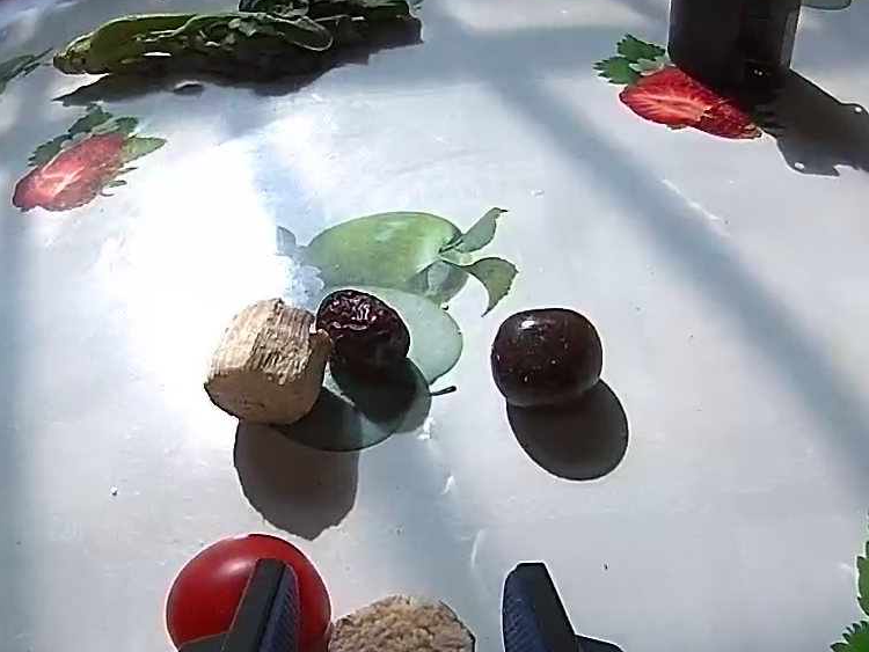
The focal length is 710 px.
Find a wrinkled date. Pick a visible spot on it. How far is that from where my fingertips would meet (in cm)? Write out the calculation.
Where the fingertips would meet: at (400, 591), depth ≈ 12.9 cm
Wrinkled date: at (370, 335), depth ≈ 17.4 cm
Ahead = object depth − fingertip depth = 17.4 − 12.9 = 4.5 cm
Right of the fingertips ≈ -0.7 cm
Down from the fingertips ≈ -5.1 cm
Distance = √(ahead² + right² + down²) = √(4.5² + (-0.7)² + (-5.1)²) = 6.8 cm
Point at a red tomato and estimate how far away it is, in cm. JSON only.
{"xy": [203, 601], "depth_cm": 13.1}
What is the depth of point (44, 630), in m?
0.15
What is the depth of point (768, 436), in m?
0.16
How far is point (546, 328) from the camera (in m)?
0.16
